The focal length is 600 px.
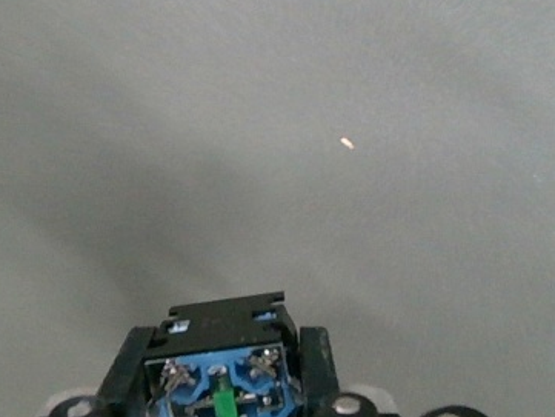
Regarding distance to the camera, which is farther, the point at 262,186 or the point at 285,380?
the point at 262,186

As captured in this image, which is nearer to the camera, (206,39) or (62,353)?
(206,39)

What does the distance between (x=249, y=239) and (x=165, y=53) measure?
3.05 inches

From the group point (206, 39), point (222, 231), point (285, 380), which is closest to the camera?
point (285, 380)

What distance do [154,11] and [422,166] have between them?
4.39 inches

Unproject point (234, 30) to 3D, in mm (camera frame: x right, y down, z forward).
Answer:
(-15, -63, 207)

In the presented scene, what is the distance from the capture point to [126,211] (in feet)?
0.773

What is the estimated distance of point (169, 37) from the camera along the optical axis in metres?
0.210

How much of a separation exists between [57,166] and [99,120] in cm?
2.7

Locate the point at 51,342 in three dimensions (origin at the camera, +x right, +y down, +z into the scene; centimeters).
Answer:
(-9.8, 5.8, 26.0)

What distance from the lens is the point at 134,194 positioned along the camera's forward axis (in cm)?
23.3

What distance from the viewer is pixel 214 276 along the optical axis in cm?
24.1

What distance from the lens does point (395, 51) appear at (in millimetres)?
204

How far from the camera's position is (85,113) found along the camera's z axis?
224 millimetres

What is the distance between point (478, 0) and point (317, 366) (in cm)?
13.3

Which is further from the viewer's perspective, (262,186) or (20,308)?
(20,308)

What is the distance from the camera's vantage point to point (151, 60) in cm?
21.4

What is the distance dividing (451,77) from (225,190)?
92 mm

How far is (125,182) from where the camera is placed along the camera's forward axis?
0.231 meters

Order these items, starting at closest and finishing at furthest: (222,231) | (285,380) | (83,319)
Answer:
1. (285,380)
2. (222,231)
3. (83,319)

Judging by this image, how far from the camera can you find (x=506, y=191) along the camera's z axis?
0.217 metres

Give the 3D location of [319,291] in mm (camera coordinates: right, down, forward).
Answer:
(16, 32, 238)

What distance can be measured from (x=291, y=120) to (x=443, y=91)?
5.5 centimetres
